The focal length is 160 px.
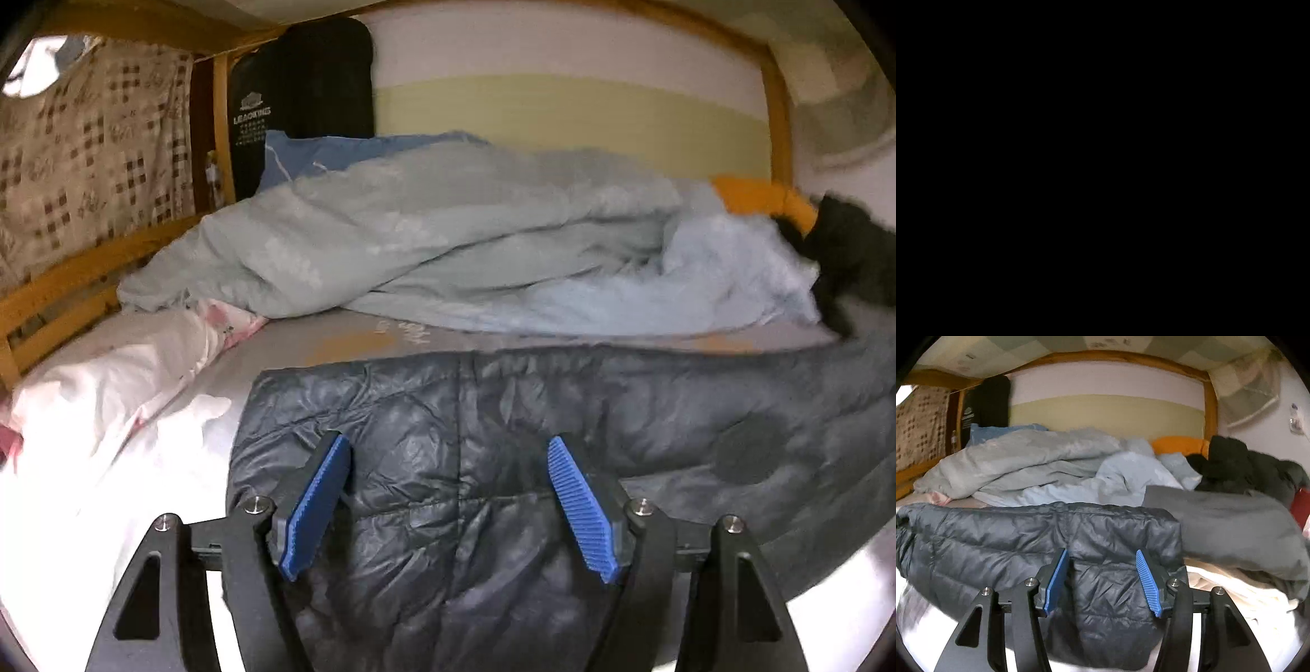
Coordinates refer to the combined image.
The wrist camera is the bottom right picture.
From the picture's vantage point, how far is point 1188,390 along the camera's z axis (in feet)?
2.631

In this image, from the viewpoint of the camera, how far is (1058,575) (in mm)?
86

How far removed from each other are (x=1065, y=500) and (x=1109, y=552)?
0.415 meters

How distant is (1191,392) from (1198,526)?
1.239 meters

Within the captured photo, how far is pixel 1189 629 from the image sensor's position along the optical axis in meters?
0.042

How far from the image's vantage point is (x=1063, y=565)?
0.098m

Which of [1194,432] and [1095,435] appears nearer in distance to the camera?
[1095,435]

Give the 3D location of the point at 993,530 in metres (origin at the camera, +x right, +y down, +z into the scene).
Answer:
(-0.112, 0.020, 0.137)

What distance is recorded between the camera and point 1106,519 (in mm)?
129

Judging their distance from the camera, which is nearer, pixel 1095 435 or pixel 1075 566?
pixel 1075 566

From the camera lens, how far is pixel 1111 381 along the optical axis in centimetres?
81.0

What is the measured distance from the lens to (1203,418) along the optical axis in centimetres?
89.3

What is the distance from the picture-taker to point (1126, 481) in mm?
588

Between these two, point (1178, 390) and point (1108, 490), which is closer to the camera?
point (1108, 490)

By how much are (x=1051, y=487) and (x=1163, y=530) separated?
482 millimetres

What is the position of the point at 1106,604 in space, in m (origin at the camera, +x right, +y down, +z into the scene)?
(0.003, 0.068, 0.101)

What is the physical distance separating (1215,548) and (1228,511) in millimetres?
72
